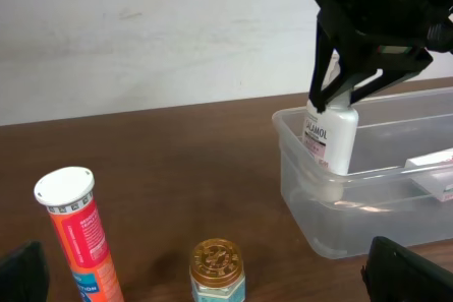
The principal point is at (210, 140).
### If the camera's axes are x right, y down, z forward, what are the coordinates of the small gold-lidded jar relative to the camera, in cm?
(0.5, 8.8, 24.6)

